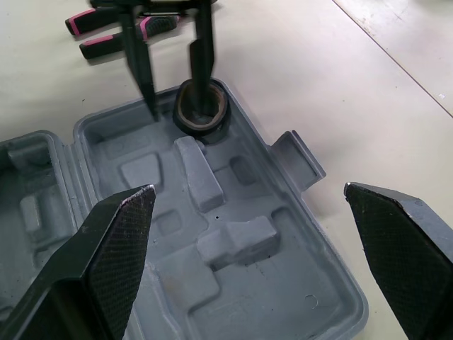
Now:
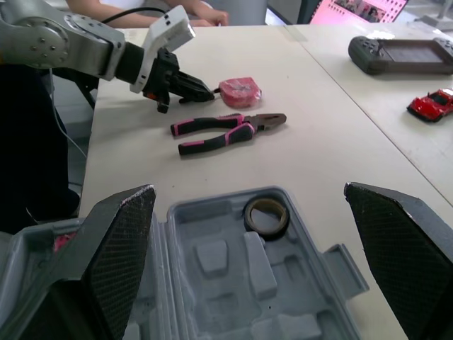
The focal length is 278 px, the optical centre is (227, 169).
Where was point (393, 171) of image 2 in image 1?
[347, 44]
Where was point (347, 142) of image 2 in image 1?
[293, 17]
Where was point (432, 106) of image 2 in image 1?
out of view
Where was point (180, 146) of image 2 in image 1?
[82, 46]
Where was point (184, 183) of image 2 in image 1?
[96, 94]
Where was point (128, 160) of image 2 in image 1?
[15, 76]
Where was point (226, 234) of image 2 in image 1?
[157, 145]
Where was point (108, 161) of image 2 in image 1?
out of view
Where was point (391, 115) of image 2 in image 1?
out of view
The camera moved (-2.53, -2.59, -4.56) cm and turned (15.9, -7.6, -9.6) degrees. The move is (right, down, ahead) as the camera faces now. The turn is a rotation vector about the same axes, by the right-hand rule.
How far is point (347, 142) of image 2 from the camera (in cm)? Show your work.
In image 1: (293, 17)
Lens distortion: small
Corrected for the turn = (293, 17) rotated by (-15.9, 7.6, 9.6) degrees = (342, 116)
Disparity in y = 116 - 142 = -26 px
Pixels from centre = 116 - 169 = -53 px
Depth = (focal length * move down - pixels from centre * move ahead) / disparity = (278 * (-2.59) - (-53) * (-4.56)) / (-26) = (-720.02 - 241.68) / (-26) = -961.7 / (-26) = 37.0 cm
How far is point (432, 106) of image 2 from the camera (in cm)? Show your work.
In image 1: out of view, so can't triangulate
Depth by eye ≈ 39.9 cm
